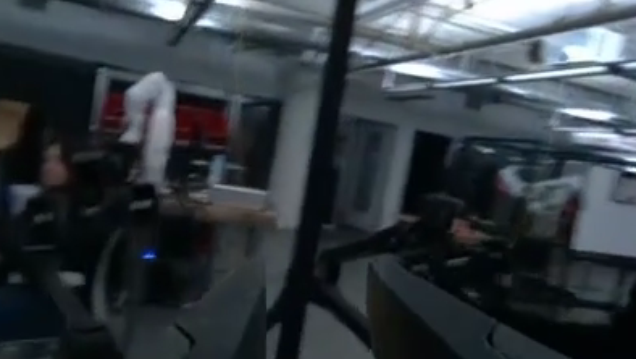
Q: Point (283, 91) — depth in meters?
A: approx. 5.48 m
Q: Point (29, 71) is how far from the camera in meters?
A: approx. 4.63 m
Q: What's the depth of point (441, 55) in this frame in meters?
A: approx. 5.30 m
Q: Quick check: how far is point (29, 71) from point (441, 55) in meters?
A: approx. 3.93 m
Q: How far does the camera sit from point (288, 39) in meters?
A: approx. 5.38 m
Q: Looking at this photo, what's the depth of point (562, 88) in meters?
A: approx. 5.74 m
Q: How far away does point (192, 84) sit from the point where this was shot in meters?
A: approx. 5.22 m
